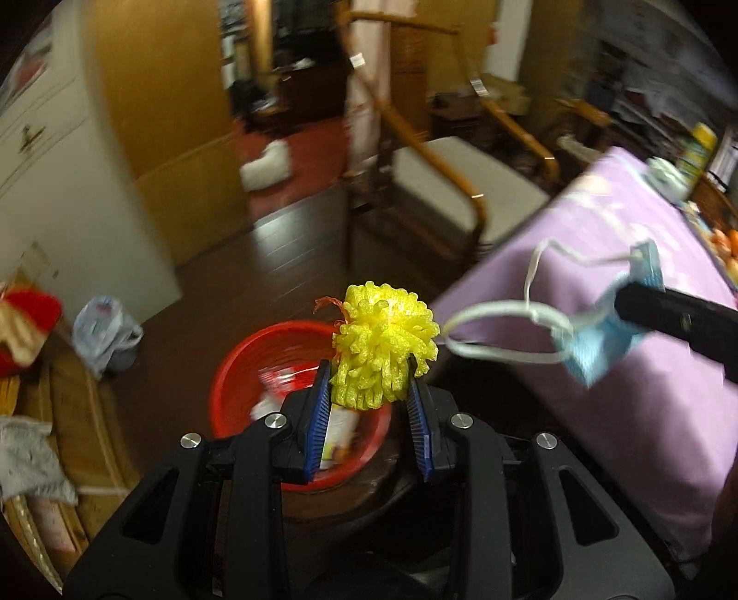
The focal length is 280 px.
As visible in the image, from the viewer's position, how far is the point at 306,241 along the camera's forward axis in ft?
4.288

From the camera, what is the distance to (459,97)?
1.745 meters

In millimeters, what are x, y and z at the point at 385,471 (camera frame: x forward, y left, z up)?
(408, -27, -294)

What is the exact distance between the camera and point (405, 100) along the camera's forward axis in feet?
2.509

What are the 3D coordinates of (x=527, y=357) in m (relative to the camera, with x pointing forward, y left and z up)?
(0.202, -0.129, -0.050)

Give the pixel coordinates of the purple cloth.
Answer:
(615, 431)

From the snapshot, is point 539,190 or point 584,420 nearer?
point 584,420

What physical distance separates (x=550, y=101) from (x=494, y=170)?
5.231 feet

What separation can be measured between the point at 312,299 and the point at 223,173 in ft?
2.619

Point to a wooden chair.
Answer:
(442, 184)

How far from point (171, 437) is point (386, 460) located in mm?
754

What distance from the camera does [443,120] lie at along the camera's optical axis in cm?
139.5

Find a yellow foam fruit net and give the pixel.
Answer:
(382,341)

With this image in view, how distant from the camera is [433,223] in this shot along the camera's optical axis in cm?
68.7

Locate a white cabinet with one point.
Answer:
(55,184)

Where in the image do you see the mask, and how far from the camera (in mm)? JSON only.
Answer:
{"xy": [599, 346], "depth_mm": 96}

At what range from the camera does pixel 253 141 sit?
2434mm

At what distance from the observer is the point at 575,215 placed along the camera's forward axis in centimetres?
22.5

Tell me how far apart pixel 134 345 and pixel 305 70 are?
302.3cm

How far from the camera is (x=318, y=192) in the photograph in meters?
1.710

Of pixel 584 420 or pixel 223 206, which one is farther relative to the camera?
pixel 223 206

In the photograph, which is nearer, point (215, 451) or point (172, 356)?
point (215, 451)

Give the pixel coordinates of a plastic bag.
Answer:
(104, 333)
